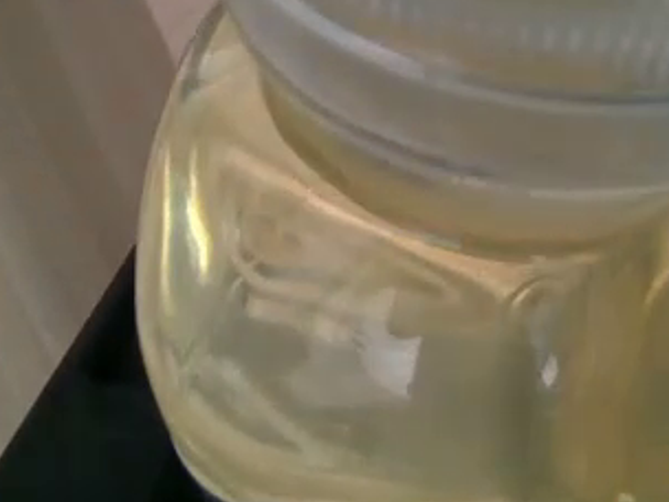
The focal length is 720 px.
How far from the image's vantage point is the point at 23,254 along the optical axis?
16.58 inches

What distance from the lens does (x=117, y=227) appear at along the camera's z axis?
0.489 m

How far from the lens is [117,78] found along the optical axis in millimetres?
538

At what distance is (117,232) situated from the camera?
19.18 inches

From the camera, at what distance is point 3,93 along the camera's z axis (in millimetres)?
446

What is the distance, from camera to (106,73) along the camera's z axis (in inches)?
20.77

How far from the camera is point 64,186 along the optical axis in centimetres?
46.3
